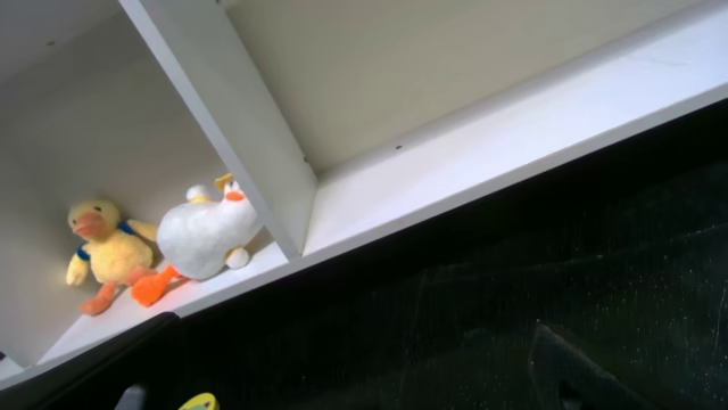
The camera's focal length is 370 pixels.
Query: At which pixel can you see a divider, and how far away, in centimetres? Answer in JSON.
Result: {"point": [228, 125], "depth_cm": 30.6}
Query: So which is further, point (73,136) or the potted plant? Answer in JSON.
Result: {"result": null}
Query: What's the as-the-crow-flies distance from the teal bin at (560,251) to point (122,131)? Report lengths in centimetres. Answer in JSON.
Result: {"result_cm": null}
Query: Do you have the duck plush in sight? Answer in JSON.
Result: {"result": true}
